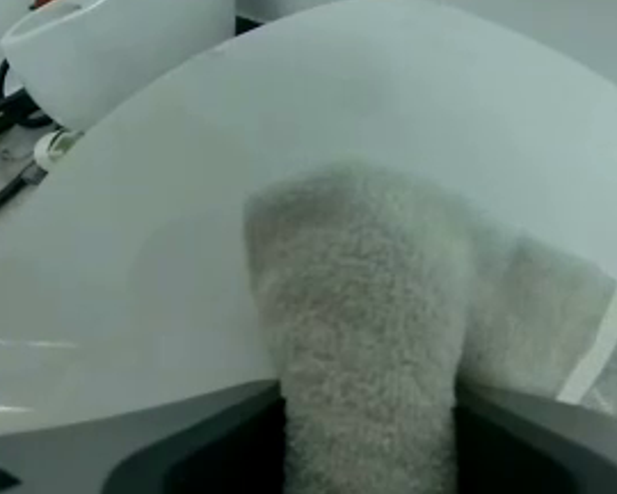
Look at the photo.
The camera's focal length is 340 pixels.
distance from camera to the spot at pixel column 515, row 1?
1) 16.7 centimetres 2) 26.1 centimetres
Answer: 2
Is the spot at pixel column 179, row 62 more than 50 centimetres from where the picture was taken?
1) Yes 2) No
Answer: 1
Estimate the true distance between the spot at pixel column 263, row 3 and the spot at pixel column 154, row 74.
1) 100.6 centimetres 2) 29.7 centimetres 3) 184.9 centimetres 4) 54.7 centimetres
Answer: 4
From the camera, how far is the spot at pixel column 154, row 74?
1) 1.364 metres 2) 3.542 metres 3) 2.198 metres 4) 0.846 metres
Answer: 4
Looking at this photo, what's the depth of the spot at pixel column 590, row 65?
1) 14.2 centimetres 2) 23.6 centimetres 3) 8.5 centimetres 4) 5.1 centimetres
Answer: 2
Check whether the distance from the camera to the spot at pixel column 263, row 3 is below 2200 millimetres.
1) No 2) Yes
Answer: 2
